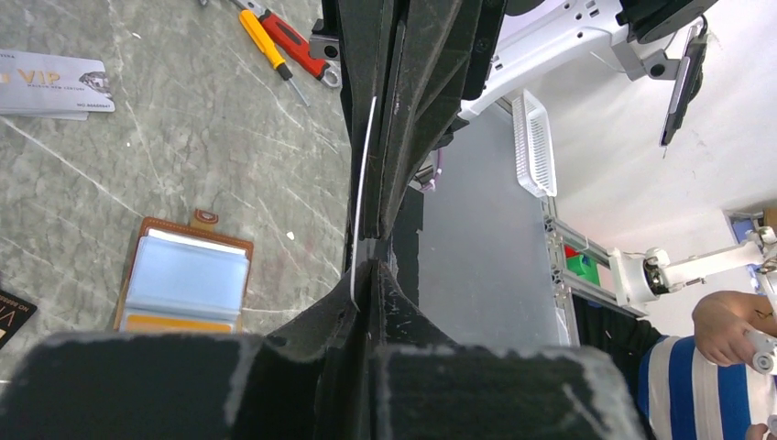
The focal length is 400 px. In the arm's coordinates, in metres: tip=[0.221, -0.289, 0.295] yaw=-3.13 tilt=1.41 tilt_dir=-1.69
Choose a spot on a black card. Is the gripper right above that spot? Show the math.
Black card: pixel (23, 309)
Where the gripper would land: (183, 355)
Offset right in the image ≈ -0.117 m
Offset up in the image ≈ 0.019 m
Image right, in the arm's axes = (cos(yaw), sin(yaw)) = (cos(-3.13), sin(-3.13)) = (-1.000, -0.012)
Image up, in the arm's axes = (-sin(yaw), cos(yaw)) = (0.012, -1.000)
Move = offset right * image right + offset up * image up = -0.117 * (-1.000, -0.012) + 0.019 * (0.012, -1.000) = (0.117, -0.018) m
Goal = tip + move = (0.221, -0.289) + (0.117, -0.018) = (0.338, -0.307) m
Distance to move = sqrt(0.117^2 + (-0.018)^2) = 0.118 m
Lined up (within 0.02 m)? 0.118 >= 0.02, so no
